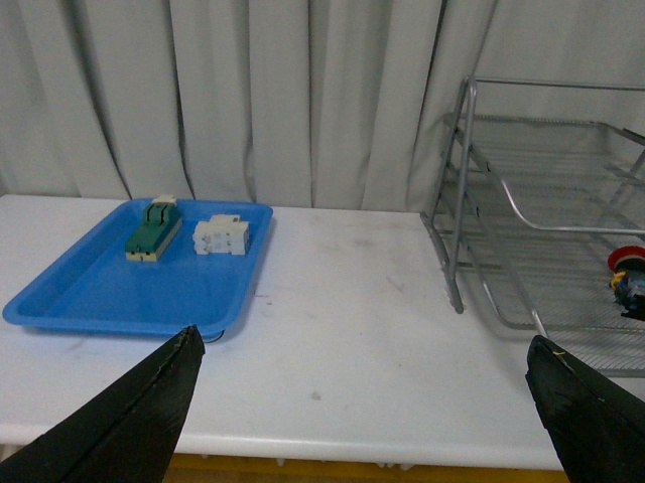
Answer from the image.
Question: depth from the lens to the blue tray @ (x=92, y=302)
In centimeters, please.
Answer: Depth: 50.7 centimeters.

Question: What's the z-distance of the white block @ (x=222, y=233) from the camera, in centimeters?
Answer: The white block @ (x=222, y=233) sits about 59.0 centimeters away.

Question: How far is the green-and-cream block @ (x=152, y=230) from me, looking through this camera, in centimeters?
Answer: I'd estimate 61.6 centimeters.

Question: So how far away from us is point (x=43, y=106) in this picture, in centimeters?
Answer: Point (x=43, y=106) sits about 65.8 centimeters away.

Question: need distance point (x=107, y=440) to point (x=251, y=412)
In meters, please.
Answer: 0.337 meters

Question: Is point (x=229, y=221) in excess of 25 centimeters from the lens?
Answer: Yep

